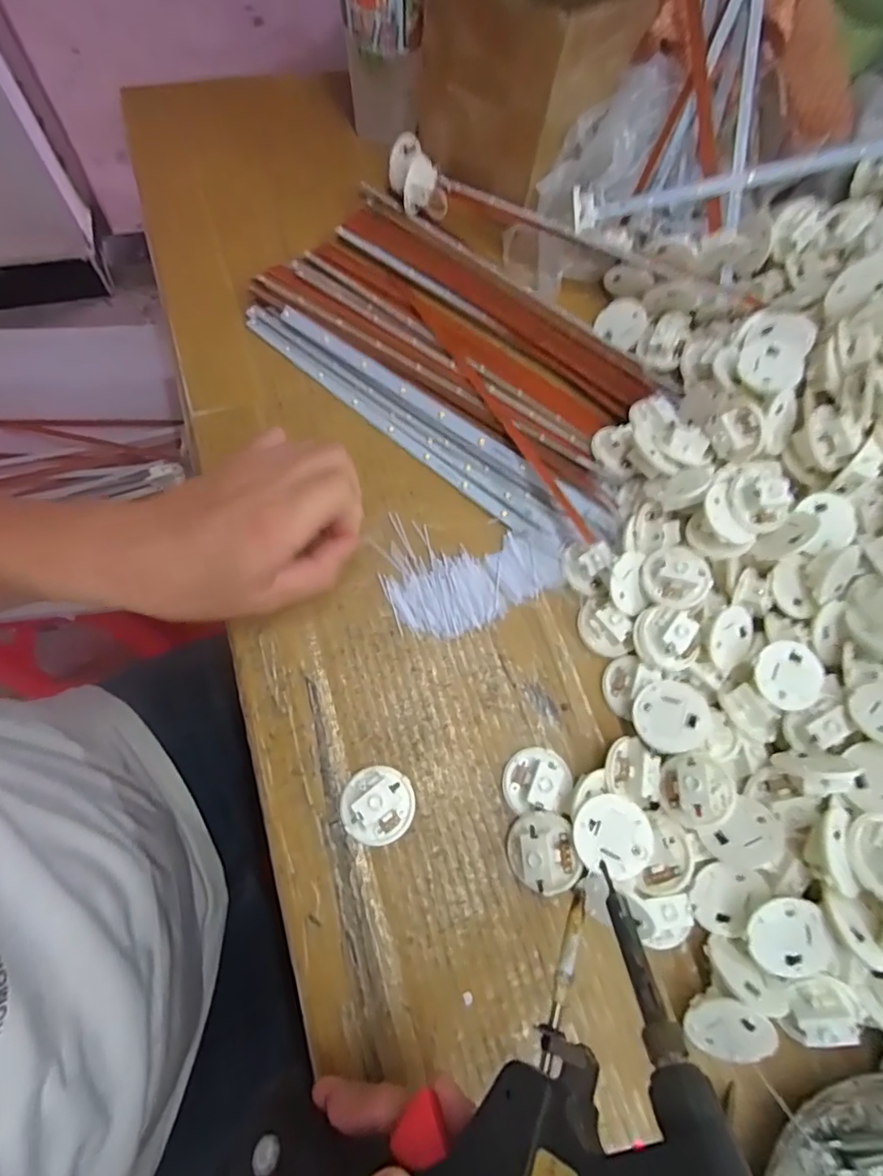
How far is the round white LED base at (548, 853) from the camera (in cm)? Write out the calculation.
Opposite edges: (546, 811), (546, 897)
Physical span ~ 4.5 cm
Span in the image = 897 - 811 = 86 px
Focal length ~ 540 px
Distance from the camera = focal length * physical span / span in the image = 540 * 4.5 / 86 = 28.3 cm
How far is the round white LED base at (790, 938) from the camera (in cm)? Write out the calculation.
Opposite edges: (745, 939), (832, 939)
Physical span ~ 4.2 cm
Span in the image = 832 - 745 = 87 px
Distance from the camera = focal length * physical span / span in the image = 540 * 4.2 / 87 = 26.1 cm
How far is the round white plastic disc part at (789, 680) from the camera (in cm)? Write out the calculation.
Opposite edges: (789, 640), (789, 713)
Physical span ~ 4.2 cm
Span in the image = 713 - 640 = 73 px
Distance from the camera = focal length * physical span / span in the image = 540 * 4.2 / 73 = 31.1 cm
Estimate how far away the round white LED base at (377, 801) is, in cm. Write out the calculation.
Opposite edges: (377, 765), (377, 847)
Physical span ~ 4.3 cm
Span in the image = 847 - 765 = 82 px
Distance from the camera = focal length * physical span / span in the image = 540 * 4.3 / 82 = 28.3 cm
